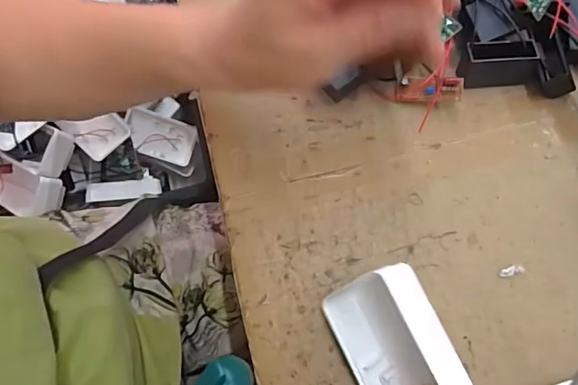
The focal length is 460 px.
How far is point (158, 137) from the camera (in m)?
0.595
